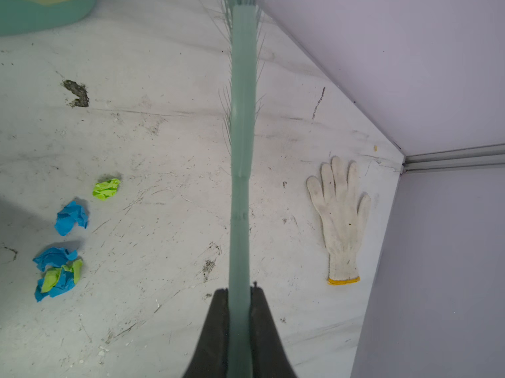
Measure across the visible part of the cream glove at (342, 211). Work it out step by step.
True span ≈ 21.4 cm
Edge pixels: (331, 160), (358, 280)
Span in pixels = sqrt((358 - 331)^2 + (280 - 160)^2) = 123 px
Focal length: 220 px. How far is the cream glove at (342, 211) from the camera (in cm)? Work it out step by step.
Distance from the camera = focal length * true span / span in pixels = 220 * 21.4 / 123 = 38.3 cm
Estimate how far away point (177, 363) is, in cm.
28.1
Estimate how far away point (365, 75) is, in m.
0.427
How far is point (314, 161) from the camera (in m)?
0.403
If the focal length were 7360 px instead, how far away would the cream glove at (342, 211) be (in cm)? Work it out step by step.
Distance from the camera = focal length * true span / span in pixels = 7360 * 21.4 / 123 = 1280.5 cm
